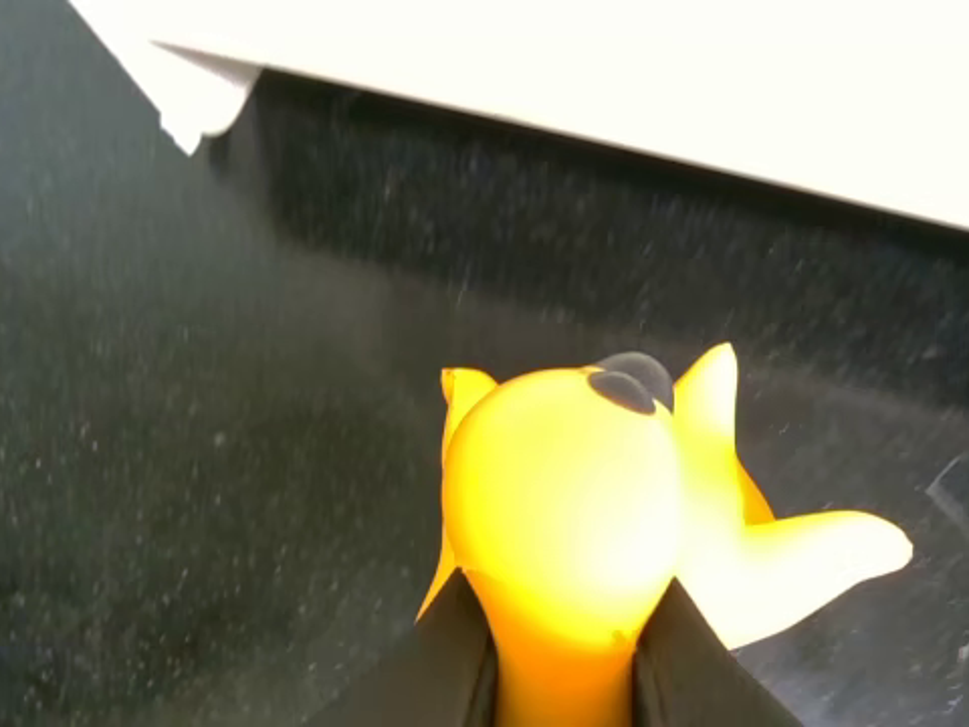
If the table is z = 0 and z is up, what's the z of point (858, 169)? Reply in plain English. Measured up from the table, point (858, 169) is at 9.4 centimetres.
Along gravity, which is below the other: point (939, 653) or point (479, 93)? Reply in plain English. Of point (939, 653) and point (479, 93), point (939, 653) is lower.
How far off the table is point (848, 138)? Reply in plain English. Point (848, 138) is 9.4 centimetres above the table.
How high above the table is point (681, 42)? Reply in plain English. Relative to the table, the height of point (681, 42) is 9.7 centimetres.
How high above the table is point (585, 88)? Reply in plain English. Relative to the table, the height of point (585, 88) is 9.4 centimetres.
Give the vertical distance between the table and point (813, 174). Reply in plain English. Point (813, 174) is 9.0 centimetres above the table.
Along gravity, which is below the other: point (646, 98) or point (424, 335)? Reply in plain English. Of point (646, 98) and point (424, 335), point (424, 335) is lower.
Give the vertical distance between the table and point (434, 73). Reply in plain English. Point (434, 73) is 9.2 centimetres above the table.
